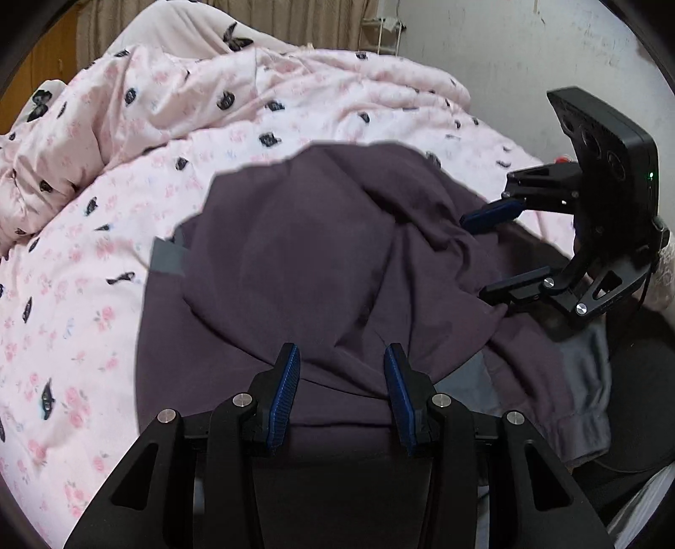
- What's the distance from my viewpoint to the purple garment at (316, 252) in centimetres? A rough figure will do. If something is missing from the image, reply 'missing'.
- It's roughly 13 centimetres from the lens.
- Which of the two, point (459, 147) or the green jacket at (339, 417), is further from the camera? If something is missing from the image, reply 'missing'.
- missing
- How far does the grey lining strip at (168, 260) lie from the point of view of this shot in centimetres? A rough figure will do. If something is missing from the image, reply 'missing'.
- The depth is 14 centimetres.
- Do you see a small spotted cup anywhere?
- No.
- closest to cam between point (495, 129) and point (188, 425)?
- Point (188, 425) sits closer.
